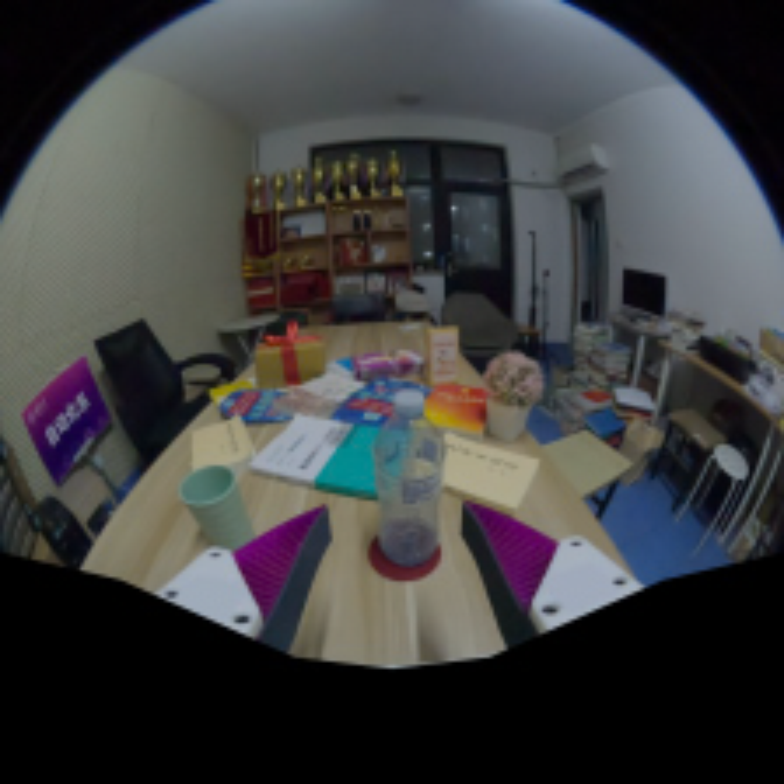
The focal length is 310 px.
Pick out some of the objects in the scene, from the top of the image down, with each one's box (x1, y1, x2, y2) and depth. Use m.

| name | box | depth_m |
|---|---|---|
| gold trophy | [245, 172, 266, 214] | 2.622 |
| black office chair | [332, 294, 385, 326] | 2.432 |
| black office chair | [94, 318, 234, 466] | 1.215 |
| gold gift box | [256, 340, 326, 388] | 0.811 |
| clear plastic bottle | [374, 388, 444, 567] | 0.270 |
| white book | [612, 388, 654, 413] | 1.527 |
| white book | [252, 416, 350, 486] | 0.545 |
| teal book | [315, 424, 378, 500] | 0.481 |
| green cup | [178, 466, 256, 550] | 0.349 |
| red round coaster | [368, 539, 441, 581] | 0.316 |

